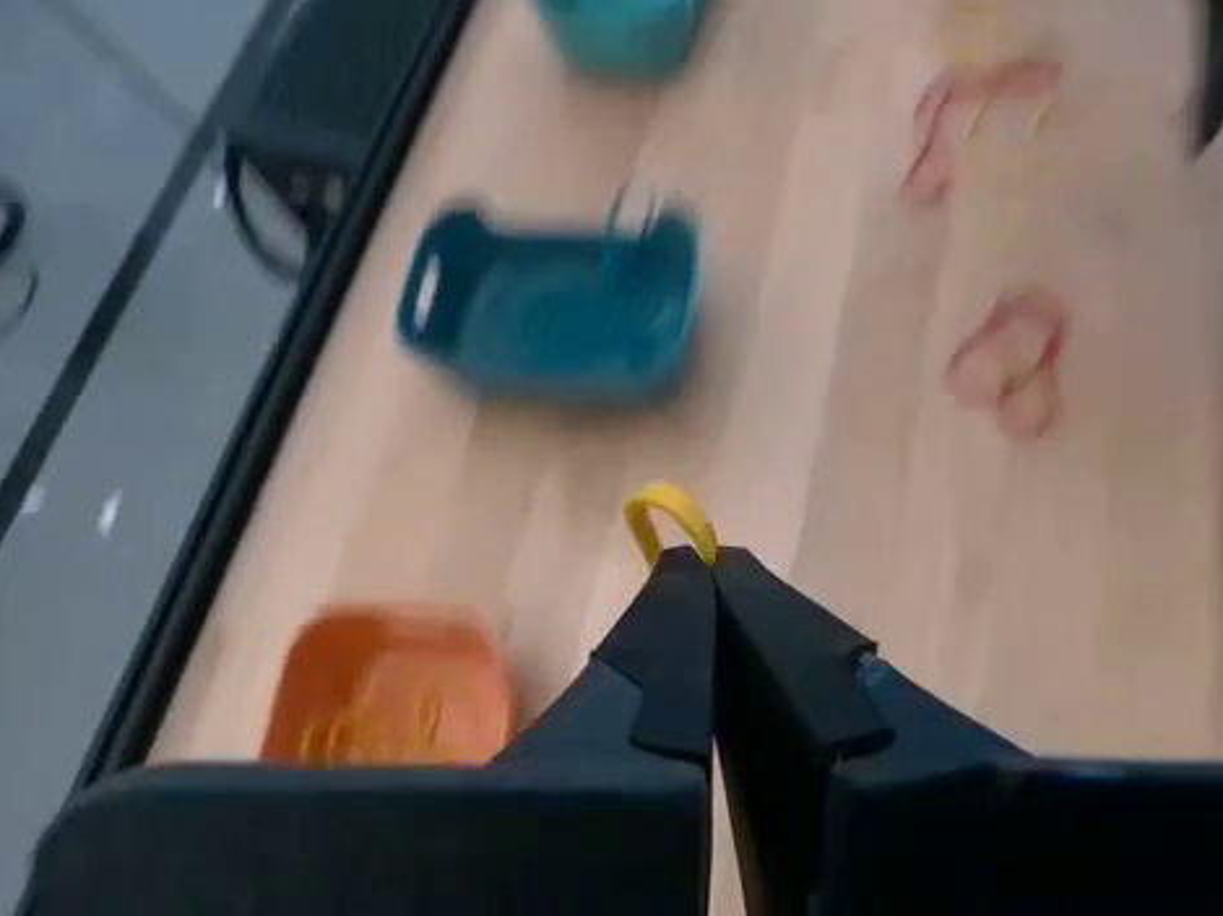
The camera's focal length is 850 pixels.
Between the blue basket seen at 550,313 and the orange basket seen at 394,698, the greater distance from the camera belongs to the blue basket.
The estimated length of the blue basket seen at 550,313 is 15.7 cm.
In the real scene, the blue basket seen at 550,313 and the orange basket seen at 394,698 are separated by 22.7 cm, point to point.
